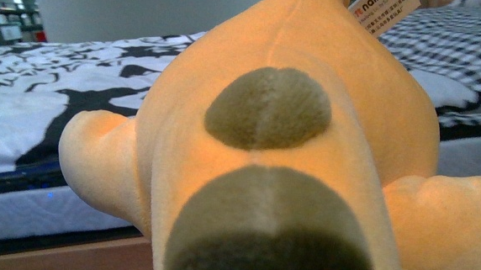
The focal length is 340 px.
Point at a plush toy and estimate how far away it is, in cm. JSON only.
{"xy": [266, 163], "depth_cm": 6.7}
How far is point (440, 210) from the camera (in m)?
0.096
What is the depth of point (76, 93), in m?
0.522
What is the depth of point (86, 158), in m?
0.133
